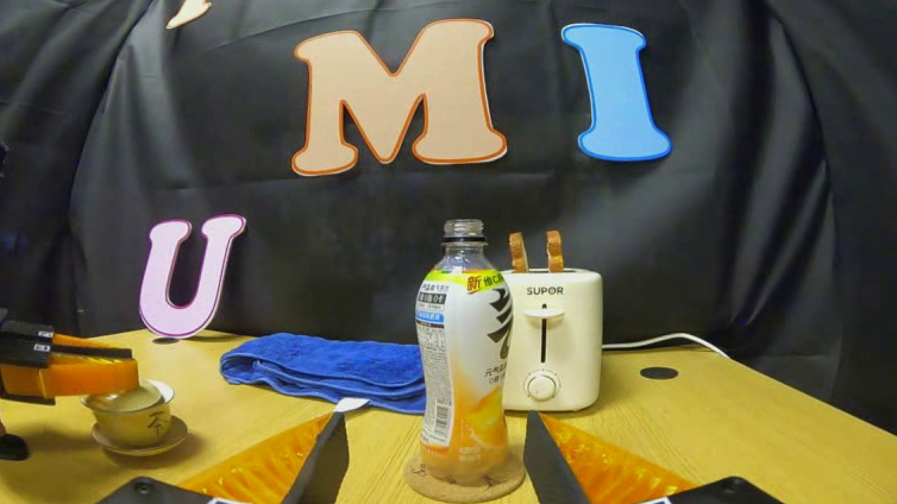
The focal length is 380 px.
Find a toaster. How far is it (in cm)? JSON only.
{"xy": [553, 339], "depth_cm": 28.8}
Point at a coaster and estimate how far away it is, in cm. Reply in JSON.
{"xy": [465, 480], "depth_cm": 19.1}
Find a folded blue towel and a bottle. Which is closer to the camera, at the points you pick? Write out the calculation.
Folded blue towel: pixel (330, 371), depth ≈ 36.9 cm
Bottle: pixel (462, 354), depth ≈ 18.3 cm
Compare the depths: 18.3 < 36.9
Answer: bottle
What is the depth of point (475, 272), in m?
0.19
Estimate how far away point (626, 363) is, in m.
0.42
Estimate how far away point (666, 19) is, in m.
0.46
